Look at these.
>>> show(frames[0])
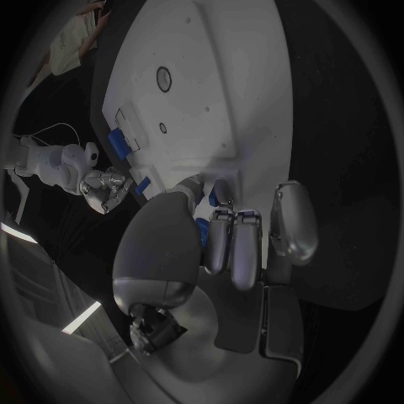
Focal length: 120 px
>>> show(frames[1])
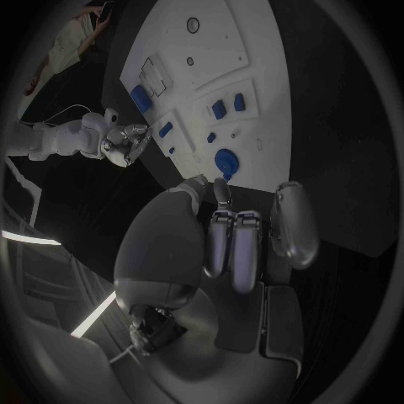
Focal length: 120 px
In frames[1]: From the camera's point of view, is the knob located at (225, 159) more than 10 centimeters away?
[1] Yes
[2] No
1
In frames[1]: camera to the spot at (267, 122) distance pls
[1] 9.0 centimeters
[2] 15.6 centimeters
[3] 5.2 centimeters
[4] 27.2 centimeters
2
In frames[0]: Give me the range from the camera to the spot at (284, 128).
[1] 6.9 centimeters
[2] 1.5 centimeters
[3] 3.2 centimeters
1
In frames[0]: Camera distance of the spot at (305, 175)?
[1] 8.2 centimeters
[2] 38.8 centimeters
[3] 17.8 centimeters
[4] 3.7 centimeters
1
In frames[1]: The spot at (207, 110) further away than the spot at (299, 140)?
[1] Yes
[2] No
1
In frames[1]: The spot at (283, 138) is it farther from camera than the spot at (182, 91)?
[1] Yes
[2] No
2
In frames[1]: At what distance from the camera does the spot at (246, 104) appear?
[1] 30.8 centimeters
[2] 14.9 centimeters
2
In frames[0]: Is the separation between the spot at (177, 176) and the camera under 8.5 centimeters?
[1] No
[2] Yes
1
